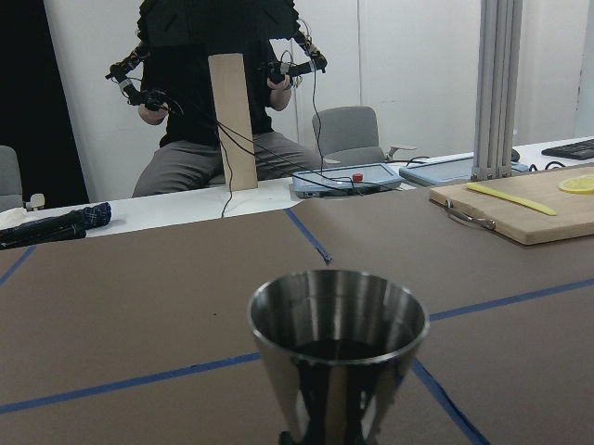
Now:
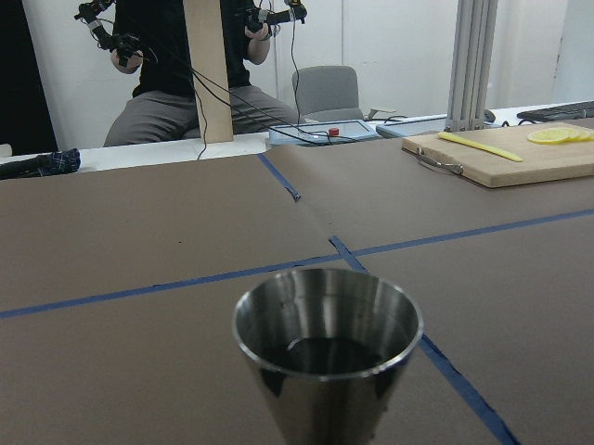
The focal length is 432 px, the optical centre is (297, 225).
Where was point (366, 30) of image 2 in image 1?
[383, 70]
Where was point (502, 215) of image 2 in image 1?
[541, 278]
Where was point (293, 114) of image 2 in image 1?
[315, 159]
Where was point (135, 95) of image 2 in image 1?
[162, 144]
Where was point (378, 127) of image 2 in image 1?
[401, 170]
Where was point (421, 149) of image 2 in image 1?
[450, 202]
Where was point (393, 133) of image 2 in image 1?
[418, 177]
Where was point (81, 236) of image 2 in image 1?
[117, 308]
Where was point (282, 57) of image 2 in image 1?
[302, 101]
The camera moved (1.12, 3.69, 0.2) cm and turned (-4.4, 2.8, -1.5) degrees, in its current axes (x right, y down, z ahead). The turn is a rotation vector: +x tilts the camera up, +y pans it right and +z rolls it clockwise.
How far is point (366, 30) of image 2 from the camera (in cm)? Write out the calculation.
Match in image 1: (383, 70)
Lens distortion: small
Without the rotation = (383, 70) rotated by (4.4, -2.8, 1.5) degrees = (368, 35)
Parallax in y = 35 - 30 = 5 px, too small to triangulate
Estimated depth ≈ 263.0 cm
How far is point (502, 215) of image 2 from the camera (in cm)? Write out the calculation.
Match in image 1: (541, 278)
Lens distortion: small
Without the rotation = (541, 278) rotated by (4.4, -2.8, 1.5) degrees = (511, 250)
Parallax in y = 250 - 215 = 35 px
Pixels from centre = 250 - 225 = 25 px
Depth = (focal length × move down - pixels from centre × move ahead) / parallax = (432 × 3.69 - 25 × 0.2) / 35 = (1594.08 - 5) / 35 = 1589.08 / 35 = 45.4 cm
